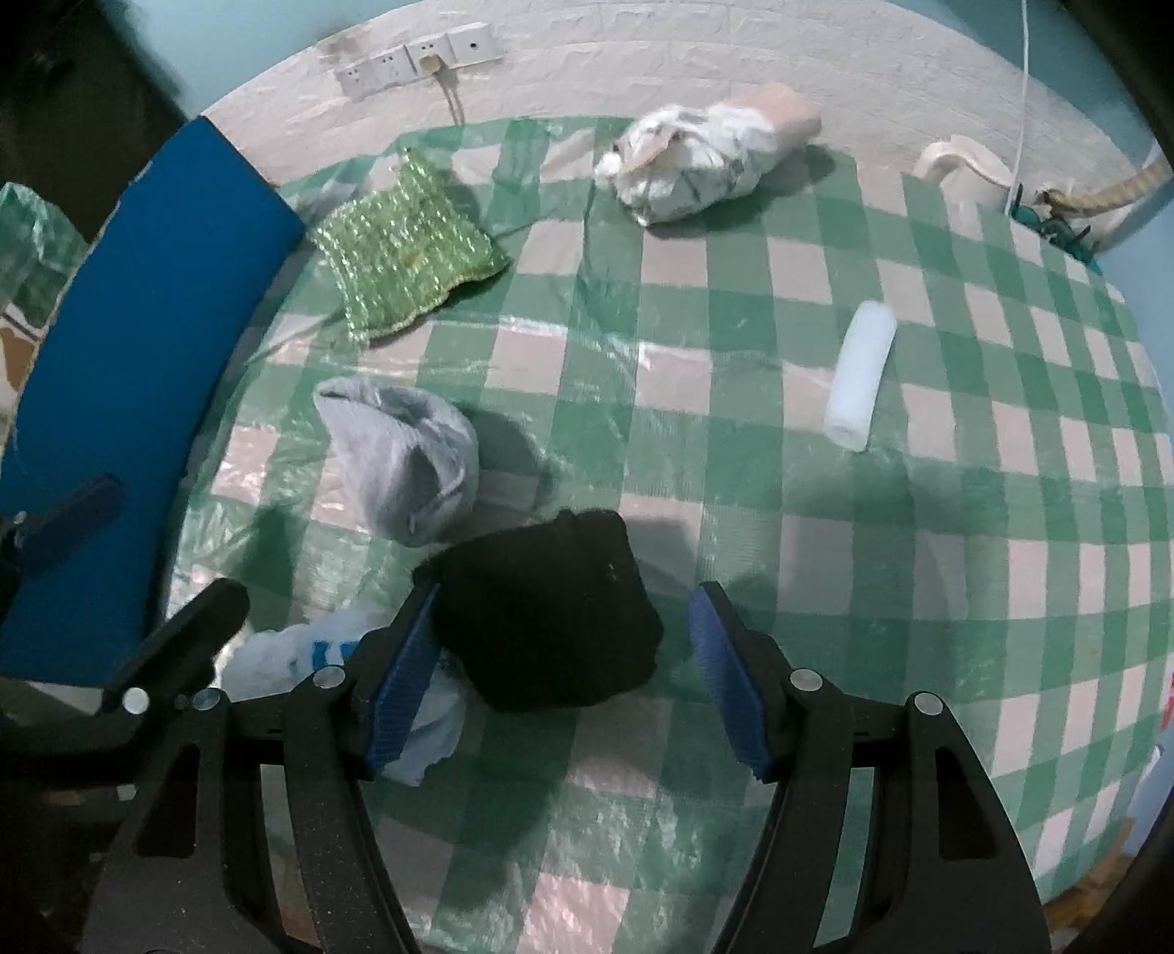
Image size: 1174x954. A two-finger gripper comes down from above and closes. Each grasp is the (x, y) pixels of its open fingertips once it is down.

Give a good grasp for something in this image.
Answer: [[814, 346], [896, 394]]

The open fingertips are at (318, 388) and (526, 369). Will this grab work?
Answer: No

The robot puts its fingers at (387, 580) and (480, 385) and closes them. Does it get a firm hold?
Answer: Yes

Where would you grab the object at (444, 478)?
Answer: [[345, 547], [481, 393]]

